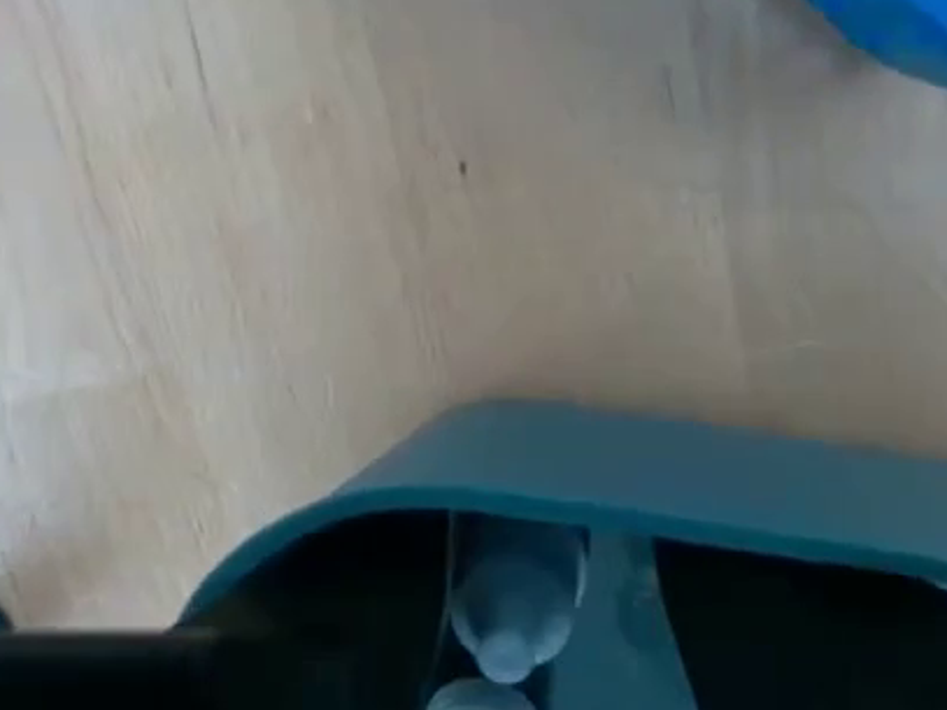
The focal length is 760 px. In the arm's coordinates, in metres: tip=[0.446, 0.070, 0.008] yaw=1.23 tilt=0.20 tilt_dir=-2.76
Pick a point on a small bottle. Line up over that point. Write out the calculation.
Small bottle: pixel (522, 557)
Spot straight below the gripper: (563, 442)
Gap right in the picture ≈ -0.004 m
Gap up in the picture ≈ -0.007 m
Picture right, in the arm's axes = (cos(yaw), sin(yaw)) = (cos(1.23), sin(1.23)) = (0.334, 0.942)
Picture up, in the arm's axes = (-sin(yaw), cos(yaw)) = (-0.942, 0.334)
Move = gap right × picture right + gap up × picture up = -0.004 × (0.334, 0.942) + (-0.007) × (-0.942, 0.334) = (0.005, -0.006) m
New position = tip + move = (0.446, 0.070) + (0.005, -0.006) = (0.451, 0.064) m
Distance to move = √(0.005² + (-0.006)²) = 0.008 m
Lined up already (within 0.02 m)? 0.008 < 0.02, so yes
